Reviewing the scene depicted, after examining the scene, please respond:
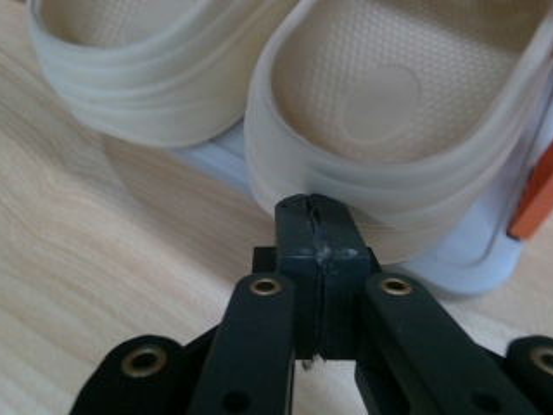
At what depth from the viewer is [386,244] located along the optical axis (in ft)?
0.367

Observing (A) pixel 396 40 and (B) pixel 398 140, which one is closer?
(B) pixel 398 140

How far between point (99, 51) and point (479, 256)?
0.491 feet

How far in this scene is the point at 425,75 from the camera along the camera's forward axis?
0.133 metres

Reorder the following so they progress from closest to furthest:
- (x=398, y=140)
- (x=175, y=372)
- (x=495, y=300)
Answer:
1. (x=175, y=372)
2. (x=398, y=140)
3. (x=495, y=300)

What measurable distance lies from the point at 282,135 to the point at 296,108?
0.028 m

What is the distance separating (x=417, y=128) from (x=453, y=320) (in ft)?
0.244

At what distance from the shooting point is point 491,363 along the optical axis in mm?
53

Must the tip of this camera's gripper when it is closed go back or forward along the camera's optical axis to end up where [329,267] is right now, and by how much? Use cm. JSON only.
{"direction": "back", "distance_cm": 3.5}

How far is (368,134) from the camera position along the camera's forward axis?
123mm

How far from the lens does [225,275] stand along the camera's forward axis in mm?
149

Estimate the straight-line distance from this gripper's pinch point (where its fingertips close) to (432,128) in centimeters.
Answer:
5.3

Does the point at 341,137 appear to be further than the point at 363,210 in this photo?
Yes

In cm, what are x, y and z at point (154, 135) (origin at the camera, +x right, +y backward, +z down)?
(-4.8, -14.8, -2.8)

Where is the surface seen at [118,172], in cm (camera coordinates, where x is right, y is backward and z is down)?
(-7.4, -17.4, -1.6)

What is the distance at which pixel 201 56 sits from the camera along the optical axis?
0.433 ft

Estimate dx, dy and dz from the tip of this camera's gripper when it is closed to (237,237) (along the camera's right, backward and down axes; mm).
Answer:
(-25, -44, 4)

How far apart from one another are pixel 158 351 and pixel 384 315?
0.038 metres

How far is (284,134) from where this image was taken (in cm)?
9.9

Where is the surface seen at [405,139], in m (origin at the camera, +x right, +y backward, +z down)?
(0.041, -0.119, -0.022)

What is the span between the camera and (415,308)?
0.066 meters

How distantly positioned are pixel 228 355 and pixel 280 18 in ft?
0.429

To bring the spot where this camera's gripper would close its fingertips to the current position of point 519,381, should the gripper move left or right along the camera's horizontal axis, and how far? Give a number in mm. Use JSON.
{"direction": "right", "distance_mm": 27}

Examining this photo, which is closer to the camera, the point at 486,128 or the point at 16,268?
the point at 486,128

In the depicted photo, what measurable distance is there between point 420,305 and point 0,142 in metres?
0.209

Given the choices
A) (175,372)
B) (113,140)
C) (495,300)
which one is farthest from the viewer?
(113,140)

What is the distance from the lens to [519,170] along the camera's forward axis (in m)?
0.150
